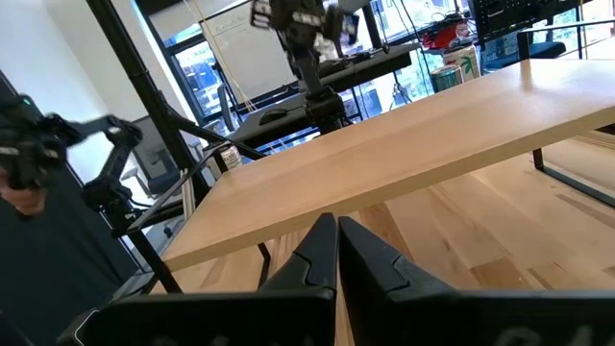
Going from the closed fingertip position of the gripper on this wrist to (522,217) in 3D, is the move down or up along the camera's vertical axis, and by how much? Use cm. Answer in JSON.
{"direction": "down", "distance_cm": 3.2}

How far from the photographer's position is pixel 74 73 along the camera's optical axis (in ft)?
10.07

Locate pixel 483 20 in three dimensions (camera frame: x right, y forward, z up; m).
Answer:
(1.243, 2.245, 1.109)

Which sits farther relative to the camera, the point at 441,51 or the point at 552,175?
the point at 441,51

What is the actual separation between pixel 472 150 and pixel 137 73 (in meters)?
0.72

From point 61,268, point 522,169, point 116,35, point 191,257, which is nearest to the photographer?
point 191,257

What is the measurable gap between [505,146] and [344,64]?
1.16 m

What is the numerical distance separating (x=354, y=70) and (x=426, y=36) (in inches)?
93.41

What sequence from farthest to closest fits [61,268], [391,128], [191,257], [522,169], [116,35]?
[61,268] > [116,35] > [522,169] > [391,128] > [191,257]

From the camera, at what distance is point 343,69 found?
4.192 feet

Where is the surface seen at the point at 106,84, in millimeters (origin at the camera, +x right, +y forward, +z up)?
(-2224, 3300, 951)

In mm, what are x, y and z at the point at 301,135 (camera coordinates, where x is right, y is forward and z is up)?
(-51, 1330, 157)

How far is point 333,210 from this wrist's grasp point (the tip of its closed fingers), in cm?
11.2

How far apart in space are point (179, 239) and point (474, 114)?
27.4 cm

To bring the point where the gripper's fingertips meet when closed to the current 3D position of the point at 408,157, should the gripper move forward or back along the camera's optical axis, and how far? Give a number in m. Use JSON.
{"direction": "forward", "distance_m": 0.132}

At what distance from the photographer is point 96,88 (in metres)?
3.31

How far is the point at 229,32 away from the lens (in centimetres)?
345.6

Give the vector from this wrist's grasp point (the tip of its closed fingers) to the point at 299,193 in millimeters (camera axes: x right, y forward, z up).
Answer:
(-22, 147, 1)

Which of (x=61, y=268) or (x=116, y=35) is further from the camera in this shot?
(x=61, y=268)

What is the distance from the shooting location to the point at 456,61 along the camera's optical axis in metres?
2.60

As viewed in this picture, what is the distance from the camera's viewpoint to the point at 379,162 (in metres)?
0.25

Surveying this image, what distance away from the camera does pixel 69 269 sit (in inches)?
85.99

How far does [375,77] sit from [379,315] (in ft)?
4.05

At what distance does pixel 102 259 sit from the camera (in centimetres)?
248.2

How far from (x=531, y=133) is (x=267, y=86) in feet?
12.00

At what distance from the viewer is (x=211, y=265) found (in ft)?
1.65
